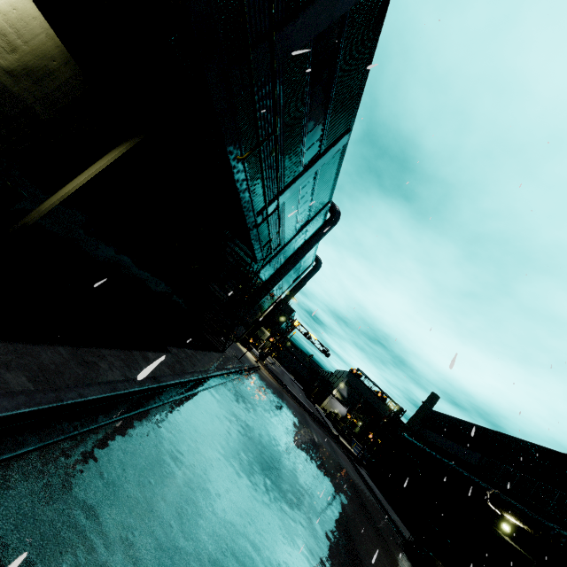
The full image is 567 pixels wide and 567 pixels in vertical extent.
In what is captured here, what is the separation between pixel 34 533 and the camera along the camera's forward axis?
2.85 meters

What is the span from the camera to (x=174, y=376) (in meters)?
8.62

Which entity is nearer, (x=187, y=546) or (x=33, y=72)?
(x=187, y=546)

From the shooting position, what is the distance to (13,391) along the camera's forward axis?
144 inches

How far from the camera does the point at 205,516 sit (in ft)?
16.7

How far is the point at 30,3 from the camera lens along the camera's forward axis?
4297 millimetres

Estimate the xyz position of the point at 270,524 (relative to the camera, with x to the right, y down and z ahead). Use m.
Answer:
(-0.30, 5.70, 6.70)

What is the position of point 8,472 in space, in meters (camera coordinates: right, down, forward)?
(-3.02, 2.08, 3.11)

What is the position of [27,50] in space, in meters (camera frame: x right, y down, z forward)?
(-4.17, -3.78, 4.61)

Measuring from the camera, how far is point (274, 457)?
36.6 ft

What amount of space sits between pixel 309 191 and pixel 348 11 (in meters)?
10.3

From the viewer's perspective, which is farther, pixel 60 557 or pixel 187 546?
pixel 187 546

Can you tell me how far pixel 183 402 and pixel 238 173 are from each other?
22.0ft

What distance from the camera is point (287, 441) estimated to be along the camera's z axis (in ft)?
50.2

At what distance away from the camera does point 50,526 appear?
301 cm

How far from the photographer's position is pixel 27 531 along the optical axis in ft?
9.25

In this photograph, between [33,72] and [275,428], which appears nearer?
[33,72]

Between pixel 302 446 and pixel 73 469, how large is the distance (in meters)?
16.1

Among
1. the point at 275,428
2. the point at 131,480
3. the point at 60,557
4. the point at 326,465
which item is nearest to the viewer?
the point at 60,557

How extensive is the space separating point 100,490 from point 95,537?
2.11 ft

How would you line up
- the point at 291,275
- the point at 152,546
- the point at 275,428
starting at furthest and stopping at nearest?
the point at 291,275, the point at 275,428, the point at 152,546

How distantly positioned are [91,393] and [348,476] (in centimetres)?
2400

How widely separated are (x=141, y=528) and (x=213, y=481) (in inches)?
104
